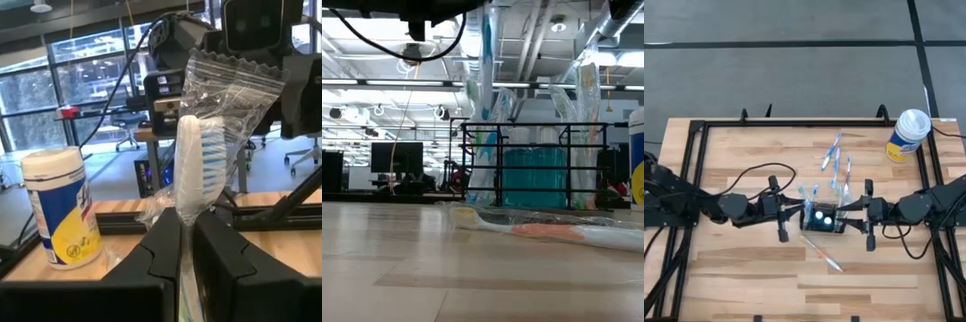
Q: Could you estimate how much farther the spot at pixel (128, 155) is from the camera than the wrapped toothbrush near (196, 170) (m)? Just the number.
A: 4.42
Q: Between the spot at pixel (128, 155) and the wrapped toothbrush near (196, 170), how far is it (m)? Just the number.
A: 4.45
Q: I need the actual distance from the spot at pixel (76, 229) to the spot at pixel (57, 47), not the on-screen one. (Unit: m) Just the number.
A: 4.79
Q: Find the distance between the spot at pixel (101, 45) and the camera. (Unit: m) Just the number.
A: 4.50
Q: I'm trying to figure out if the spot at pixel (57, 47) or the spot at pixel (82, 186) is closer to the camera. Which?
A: spot at pixel (82, 186)
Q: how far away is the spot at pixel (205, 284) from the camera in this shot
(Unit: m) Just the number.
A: 0.08
